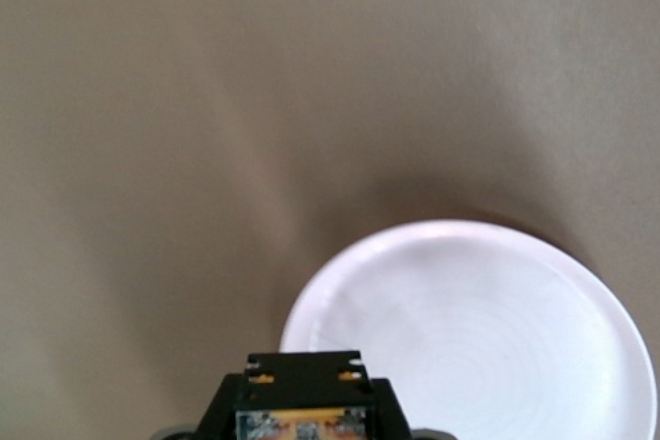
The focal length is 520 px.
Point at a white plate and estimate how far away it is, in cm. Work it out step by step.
Pixel: (504, 347)
Endpoints: (334, 258), (654, 428)
Size in pixels = sqrt((654 - 334)^2 + (428 - 258)^2) = 362 px
True size ≈ 17.2 cm
Depth = focal length * true size / size in pixels = 520 * 17.2 / 362 = 24.7 cm
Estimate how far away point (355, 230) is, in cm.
27.3
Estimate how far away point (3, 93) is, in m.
0.310
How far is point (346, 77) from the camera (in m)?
0.258
